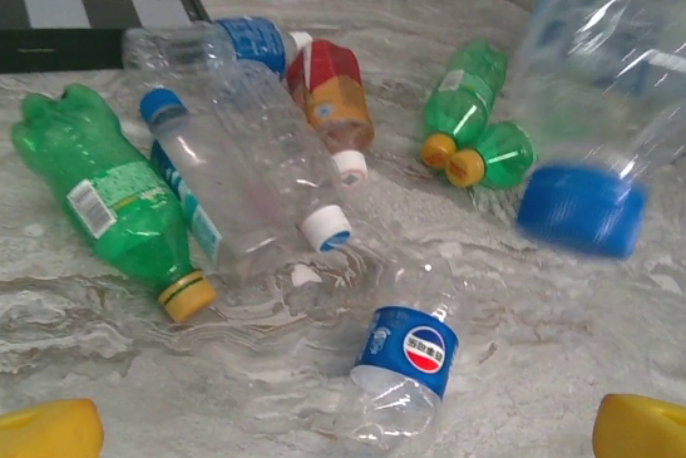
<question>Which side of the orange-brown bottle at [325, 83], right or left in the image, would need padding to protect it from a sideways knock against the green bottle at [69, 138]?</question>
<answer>Left</answer>
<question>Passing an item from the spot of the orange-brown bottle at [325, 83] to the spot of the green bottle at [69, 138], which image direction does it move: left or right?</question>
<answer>Left</answer>
